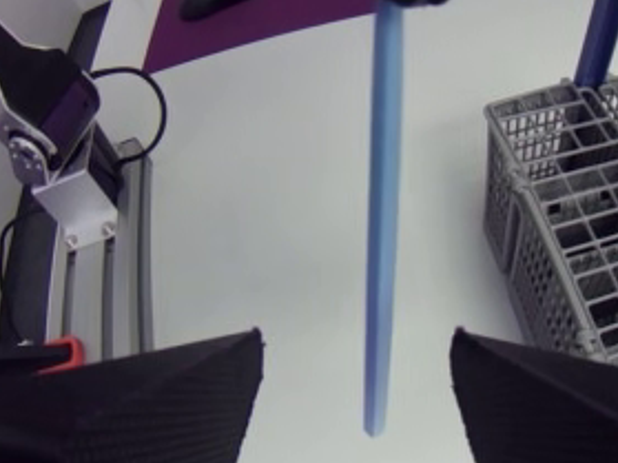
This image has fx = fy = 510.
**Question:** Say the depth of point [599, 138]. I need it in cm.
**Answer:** 25.3 centimetres

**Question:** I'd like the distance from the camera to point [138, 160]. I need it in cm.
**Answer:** 46.3 centimetres

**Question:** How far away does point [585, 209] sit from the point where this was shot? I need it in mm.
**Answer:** 241 millimetres

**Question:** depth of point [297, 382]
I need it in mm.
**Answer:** 335 millimetres

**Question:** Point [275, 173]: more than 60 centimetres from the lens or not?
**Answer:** no

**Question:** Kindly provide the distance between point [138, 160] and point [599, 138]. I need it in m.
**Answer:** 0.392 metres

